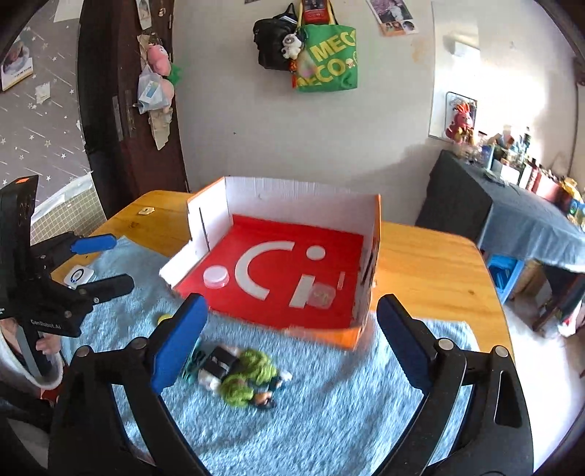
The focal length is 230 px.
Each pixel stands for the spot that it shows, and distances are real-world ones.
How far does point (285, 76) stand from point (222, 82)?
0.44m

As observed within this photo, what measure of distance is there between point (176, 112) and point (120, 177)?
78.1 cm

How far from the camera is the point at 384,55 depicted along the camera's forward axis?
831mm

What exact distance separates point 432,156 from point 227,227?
47.73 inches

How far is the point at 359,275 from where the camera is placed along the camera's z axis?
33.3 cm

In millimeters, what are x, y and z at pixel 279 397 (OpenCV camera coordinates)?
(-11, 172, 192)

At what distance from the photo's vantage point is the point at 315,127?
1.21 metres

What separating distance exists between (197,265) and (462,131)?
4.332ft

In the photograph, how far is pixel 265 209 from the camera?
1.359ft

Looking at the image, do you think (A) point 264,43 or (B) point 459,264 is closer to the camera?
(B) point 459,264

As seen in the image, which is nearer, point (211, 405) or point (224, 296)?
point (211, 405)

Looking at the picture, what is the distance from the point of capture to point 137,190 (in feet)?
3.20

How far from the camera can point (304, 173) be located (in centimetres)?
140.2

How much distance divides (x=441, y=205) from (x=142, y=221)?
124.7 cm

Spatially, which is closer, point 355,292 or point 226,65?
point 355,292

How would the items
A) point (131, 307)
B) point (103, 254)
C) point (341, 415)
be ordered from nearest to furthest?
point (341, 415) < point (131, 307) < point (103, 254)

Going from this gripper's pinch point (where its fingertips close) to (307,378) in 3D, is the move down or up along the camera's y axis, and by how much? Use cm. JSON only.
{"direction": "down", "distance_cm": 12.2}

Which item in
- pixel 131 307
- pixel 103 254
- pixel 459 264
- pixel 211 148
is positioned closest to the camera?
pixel 131 307

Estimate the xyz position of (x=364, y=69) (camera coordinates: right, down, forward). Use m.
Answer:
(0.390, -0.870, 0.918)

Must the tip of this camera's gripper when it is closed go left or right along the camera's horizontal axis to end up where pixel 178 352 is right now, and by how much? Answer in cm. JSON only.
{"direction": "left", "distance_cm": 4.6}

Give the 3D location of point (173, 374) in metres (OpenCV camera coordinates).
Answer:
(-0.045, 0.055, 0.067)

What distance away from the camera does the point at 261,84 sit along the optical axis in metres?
1.13

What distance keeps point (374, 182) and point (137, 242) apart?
1254mm

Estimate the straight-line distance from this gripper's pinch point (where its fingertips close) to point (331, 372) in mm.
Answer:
153

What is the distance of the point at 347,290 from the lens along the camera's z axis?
30.8 cm

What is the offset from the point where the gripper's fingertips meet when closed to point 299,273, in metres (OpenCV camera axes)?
(0.012, 0.025, 0.217)

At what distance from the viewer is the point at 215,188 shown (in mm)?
379
